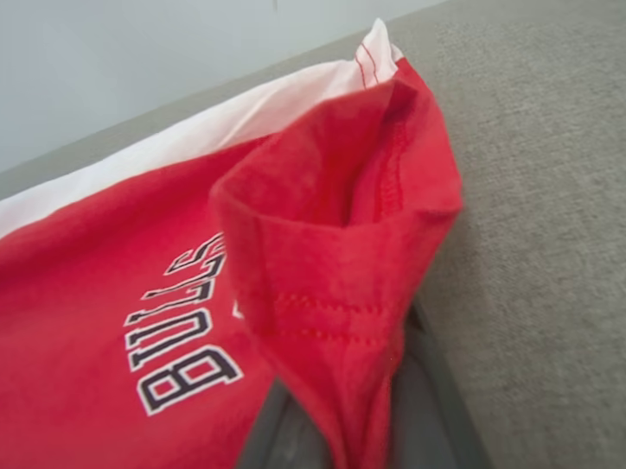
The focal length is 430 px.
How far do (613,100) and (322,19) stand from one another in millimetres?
337

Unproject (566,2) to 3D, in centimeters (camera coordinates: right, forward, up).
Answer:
(11.8, 17.9, 11.0)

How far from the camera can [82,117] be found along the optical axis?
1.678 feet

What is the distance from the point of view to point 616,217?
98 mm

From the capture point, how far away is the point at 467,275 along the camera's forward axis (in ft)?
0.34

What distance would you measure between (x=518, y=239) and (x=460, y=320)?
0.03 metres

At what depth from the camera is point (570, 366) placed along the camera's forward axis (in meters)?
0.08

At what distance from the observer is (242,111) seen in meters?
0.16

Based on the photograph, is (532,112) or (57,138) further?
(57,138)

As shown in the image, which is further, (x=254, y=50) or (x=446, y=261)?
(x=254, y=50)

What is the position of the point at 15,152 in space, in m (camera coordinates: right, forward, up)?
(-0.353, 0.555, 0.099)

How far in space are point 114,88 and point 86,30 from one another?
62 mm

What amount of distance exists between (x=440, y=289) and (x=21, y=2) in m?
0.50

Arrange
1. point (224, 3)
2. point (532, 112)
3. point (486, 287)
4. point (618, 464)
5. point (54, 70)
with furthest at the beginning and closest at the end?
point (54, 70)
point (224, 3)
point (532, 112)
point (486, 287)
point (618, 464)

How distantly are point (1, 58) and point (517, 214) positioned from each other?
544 mm

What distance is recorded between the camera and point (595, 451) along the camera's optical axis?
7.3 centimetres

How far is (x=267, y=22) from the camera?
414 mm

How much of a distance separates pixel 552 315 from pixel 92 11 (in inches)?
19.02

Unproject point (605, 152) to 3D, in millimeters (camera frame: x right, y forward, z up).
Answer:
(85, 112, 24)

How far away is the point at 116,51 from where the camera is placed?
45.1 centimetres

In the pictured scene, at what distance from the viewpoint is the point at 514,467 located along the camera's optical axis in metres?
0.08

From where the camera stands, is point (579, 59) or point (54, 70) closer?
point (579, 59)

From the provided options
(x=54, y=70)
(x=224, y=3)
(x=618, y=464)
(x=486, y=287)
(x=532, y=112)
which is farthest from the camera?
(x=54, y=70)
